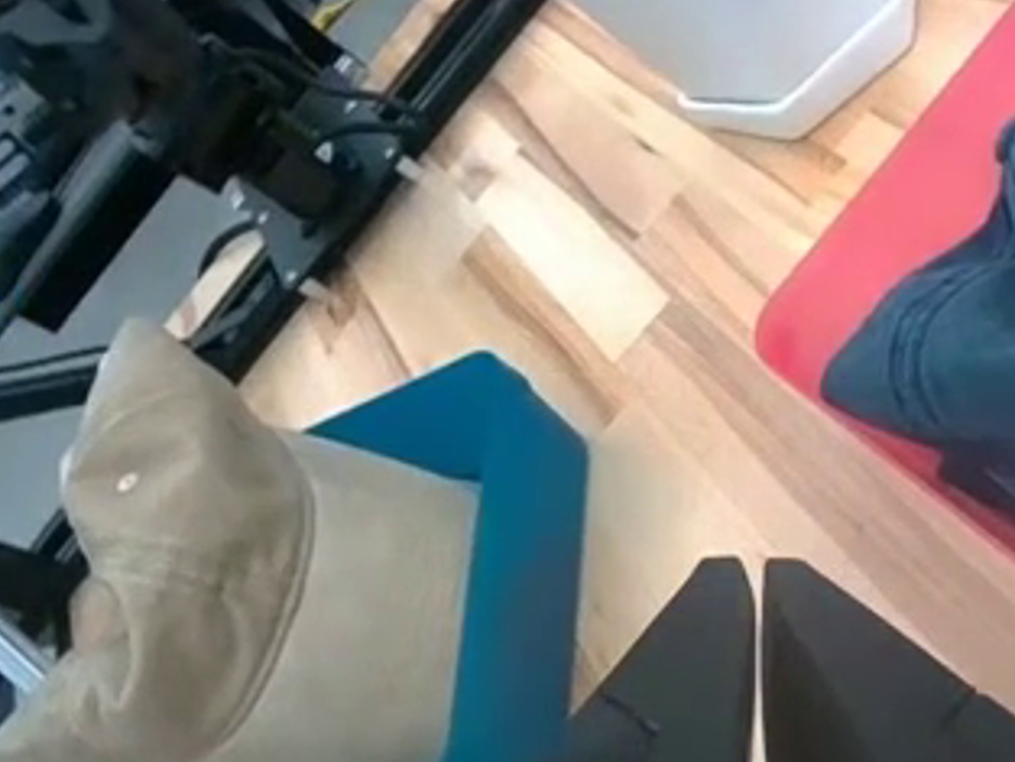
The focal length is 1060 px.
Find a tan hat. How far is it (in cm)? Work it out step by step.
Location: (251, 689)
Opposite edges: (84, 558), (455, 664)
Size in the image = √((455 - 84)² + (664 - 558)²) = 386 px
Real size ≈ 14.4 cm
Distance from the camera = focal length · real size / size in the image = 1060 · 14.4 / 386 = 39.5 cm
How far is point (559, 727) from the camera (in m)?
0.42
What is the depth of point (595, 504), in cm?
47.5
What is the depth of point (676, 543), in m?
0.44
